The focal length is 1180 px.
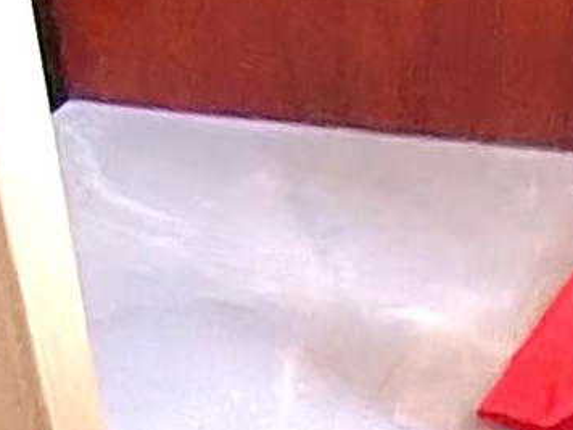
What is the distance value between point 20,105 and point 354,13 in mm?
1057

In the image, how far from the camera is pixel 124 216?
1.328 meters

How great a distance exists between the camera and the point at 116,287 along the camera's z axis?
119.4 cm

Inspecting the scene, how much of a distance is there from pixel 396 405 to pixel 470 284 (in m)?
0.193

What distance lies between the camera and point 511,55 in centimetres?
152.4

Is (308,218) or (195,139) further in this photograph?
(195,139)

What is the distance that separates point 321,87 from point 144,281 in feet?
1.567

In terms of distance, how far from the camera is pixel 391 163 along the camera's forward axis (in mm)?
1380

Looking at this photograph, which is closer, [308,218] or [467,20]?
[308,218]

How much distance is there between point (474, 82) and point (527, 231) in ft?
1.174

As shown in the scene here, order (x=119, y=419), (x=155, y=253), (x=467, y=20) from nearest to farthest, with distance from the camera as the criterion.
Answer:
(x=119, y=419) < (x=155, y=253) < (x=467, y=20)

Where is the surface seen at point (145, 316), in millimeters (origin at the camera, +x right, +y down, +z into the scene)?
(-141, 101, 1168)

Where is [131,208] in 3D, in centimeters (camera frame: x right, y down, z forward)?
(-17.8, -0.8, 134.8)

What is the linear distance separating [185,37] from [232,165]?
0.636ft

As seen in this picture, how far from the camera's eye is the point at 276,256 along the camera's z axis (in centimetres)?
126.5

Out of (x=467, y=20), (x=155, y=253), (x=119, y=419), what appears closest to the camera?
(x=119, y=419)

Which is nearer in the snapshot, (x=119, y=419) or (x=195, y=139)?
(x=119, y=419)

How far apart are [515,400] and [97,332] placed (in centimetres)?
40.1

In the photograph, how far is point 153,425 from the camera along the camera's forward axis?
40.63 inches

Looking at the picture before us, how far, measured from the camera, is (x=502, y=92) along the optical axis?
5.240 feet

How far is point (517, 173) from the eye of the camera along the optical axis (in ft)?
4.432

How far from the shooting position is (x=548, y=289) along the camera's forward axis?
1.232 meters

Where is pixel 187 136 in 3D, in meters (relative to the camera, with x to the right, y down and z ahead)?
(-0.127, -0.100, 1.512)
